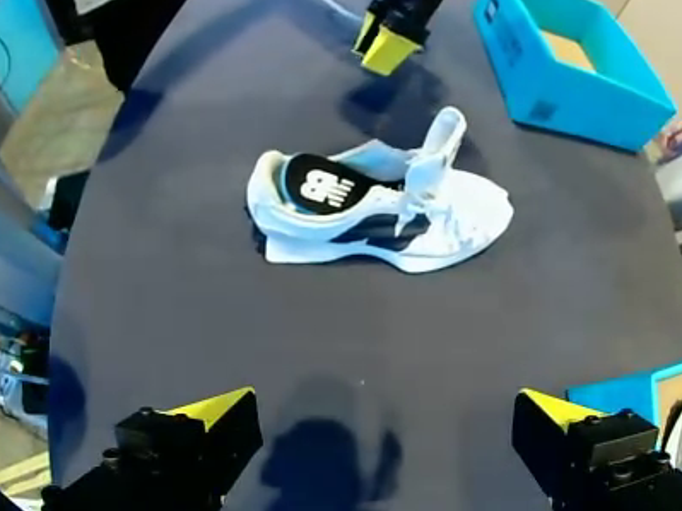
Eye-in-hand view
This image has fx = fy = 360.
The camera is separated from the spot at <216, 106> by 482 mm.
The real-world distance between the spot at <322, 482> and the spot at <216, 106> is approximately 505 mm.
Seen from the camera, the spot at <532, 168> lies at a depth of 465 mm.
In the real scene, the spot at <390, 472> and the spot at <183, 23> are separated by 837 mm, point to point.
